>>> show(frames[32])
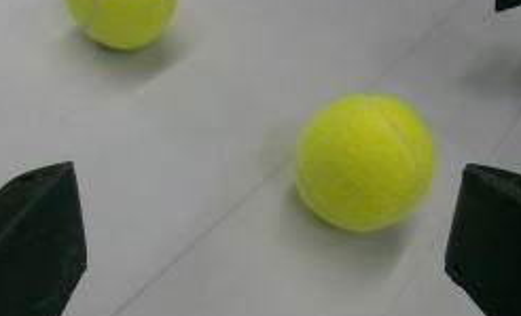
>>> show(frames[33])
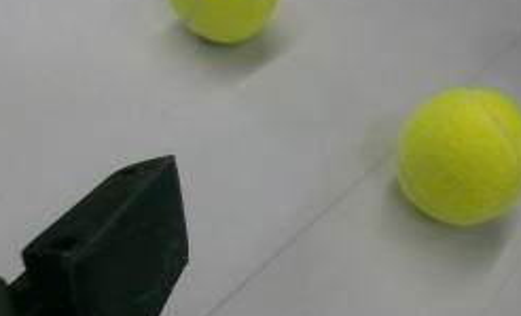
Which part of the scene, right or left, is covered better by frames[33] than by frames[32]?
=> Left
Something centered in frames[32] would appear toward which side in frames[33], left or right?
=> Right
